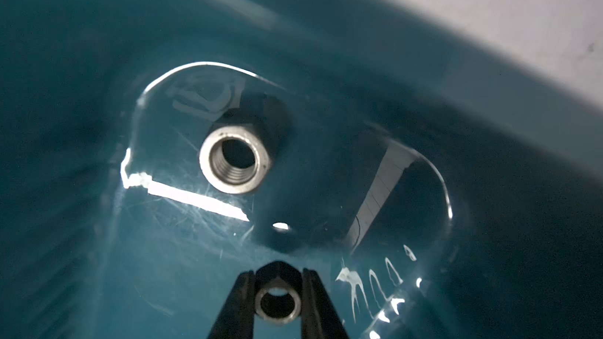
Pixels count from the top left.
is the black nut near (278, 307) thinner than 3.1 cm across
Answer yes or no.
yes
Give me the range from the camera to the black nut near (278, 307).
8.8 cm
